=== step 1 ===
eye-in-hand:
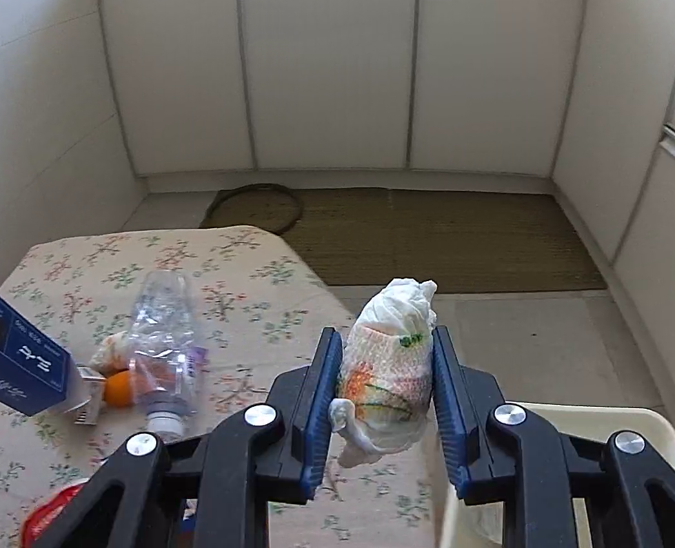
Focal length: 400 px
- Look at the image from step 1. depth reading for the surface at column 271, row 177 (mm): 1072
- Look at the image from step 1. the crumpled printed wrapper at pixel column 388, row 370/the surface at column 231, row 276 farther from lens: surface at column 231, row 276
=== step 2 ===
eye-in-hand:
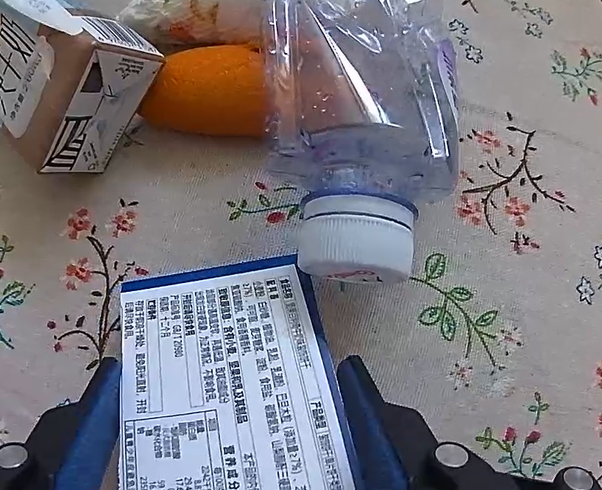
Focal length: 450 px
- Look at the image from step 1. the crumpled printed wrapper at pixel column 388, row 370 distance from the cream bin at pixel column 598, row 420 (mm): 314
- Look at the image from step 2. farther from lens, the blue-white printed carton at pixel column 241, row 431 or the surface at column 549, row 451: surface at column 549, row 451
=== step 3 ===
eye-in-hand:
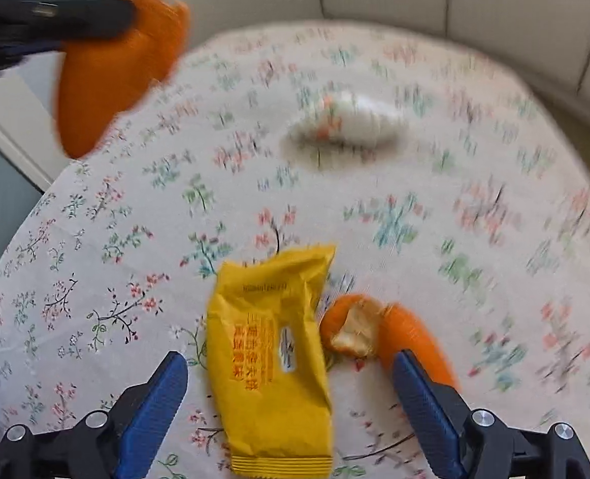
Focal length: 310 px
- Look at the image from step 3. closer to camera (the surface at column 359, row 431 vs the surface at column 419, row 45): surface at column 359, row 431
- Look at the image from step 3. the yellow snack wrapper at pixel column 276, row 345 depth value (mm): 159
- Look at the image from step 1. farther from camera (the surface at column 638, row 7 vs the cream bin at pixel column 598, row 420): surface at column 638, row 7
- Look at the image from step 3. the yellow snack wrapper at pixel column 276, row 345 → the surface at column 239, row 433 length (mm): 51
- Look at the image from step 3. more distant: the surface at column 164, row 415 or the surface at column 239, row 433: surface at column 239, row 433
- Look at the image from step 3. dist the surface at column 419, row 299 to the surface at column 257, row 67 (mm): 304
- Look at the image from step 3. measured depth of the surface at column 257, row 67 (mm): 324
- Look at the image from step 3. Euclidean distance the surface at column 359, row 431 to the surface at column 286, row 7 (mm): 954
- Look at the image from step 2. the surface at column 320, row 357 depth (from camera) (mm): 112
